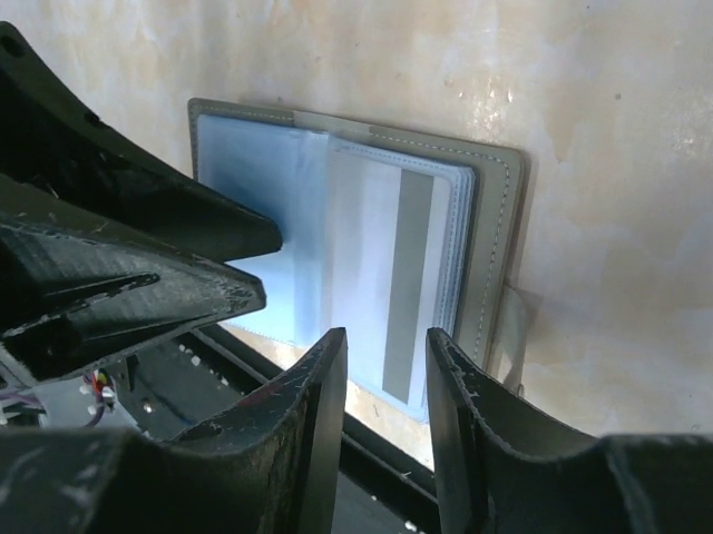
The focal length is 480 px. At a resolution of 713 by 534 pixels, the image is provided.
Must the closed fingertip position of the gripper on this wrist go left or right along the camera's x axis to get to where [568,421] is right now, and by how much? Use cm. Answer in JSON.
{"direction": "right", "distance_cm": 5.7}

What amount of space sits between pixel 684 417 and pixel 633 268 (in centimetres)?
4.2

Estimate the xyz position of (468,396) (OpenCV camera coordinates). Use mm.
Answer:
(21, 24, 88)

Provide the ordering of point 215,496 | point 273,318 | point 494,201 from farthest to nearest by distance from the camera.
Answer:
point 273,318 → point 494,201 → point 215,496

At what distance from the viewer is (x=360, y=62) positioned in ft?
0.561

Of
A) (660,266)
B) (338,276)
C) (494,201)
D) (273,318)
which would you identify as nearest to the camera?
(660,266)

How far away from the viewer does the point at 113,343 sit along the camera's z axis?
0.177 m

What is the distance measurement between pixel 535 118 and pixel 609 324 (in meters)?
0.061

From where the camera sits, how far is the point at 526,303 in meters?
0.146

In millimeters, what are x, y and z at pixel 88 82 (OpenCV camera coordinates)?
(-184, -127, 348)

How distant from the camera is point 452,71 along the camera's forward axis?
0.479 feet

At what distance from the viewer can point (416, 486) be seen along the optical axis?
21.6 centimetres

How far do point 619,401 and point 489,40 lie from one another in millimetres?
110

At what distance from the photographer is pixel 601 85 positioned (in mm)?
117

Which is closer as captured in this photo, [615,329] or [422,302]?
[615,329]

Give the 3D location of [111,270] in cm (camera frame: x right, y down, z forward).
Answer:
(-7.9, 0.1, 16.3)

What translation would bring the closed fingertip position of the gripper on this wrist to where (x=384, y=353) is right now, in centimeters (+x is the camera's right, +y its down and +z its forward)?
(0.2, 1.2, 3.9)

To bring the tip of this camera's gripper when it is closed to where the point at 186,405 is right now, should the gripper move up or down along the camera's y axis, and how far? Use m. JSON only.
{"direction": "down", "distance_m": 0.078}

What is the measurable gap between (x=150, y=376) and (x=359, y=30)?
12.58 inches

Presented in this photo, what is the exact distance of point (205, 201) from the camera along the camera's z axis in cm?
19.1

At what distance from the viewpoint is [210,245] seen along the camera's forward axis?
0.202 metres

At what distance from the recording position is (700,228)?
0.354 feet

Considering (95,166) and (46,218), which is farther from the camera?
(95,166)

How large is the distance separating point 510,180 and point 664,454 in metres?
0.118

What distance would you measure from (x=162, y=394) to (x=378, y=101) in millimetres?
302

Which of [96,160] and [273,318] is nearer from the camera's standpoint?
[96,160]

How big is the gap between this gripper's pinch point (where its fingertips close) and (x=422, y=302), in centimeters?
2.8
